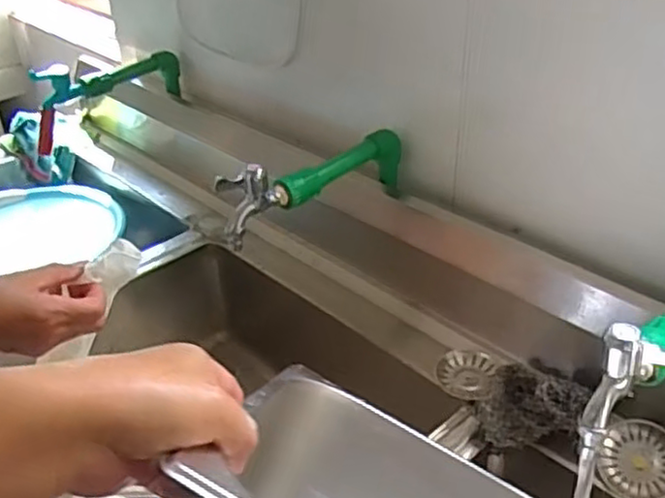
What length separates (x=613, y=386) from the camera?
0.49m

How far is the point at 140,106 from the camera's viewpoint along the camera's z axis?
1237 mm

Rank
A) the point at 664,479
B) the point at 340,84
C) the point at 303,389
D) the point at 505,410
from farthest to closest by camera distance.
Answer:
the point at 340,84 > the point at 505,410 > the point at 664,479 > the point at 303,389

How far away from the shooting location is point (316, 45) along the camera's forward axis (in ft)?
3.05

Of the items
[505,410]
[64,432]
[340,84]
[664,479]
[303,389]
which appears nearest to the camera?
[64,432]

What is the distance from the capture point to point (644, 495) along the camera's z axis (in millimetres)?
626

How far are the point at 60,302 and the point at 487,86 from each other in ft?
1.60

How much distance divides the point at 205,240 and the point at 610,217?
1.849 feet

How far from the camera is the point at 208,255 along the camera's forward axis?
102.4 cm

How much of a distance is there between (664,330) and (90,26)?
1706mm

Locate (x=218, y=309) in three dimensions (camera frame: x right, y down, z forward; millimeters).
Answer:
(-175, 93, 1065)

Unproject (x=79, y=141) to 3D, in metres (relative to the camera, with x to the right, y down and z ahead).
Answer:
(-0.472, -0.200, 1.287)

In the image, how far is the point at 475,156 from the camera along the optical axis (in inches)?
31.02

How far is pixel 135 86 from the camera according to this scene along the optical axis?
1.22m

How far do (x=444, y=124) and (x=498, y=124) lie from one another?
76 millimetres

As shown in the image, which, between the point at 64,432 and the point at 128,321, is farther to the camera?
the point at 128,321

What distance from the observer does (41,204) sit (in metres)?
1.21

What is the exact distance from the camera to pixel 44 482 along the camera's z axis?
0.30 m

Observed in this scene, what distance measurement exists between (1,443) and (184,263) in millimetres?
739

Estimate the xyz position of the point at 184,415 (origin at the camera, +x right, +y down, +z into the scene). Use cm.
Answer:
(-6.8, 7.6, 31.6)

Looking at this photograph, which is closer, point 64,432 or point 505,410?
point 64,432

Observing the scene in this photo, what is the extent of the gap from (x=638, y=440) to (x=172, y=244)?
2.155ft

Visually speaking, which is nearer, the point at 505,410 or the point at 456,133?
the point at 505,410
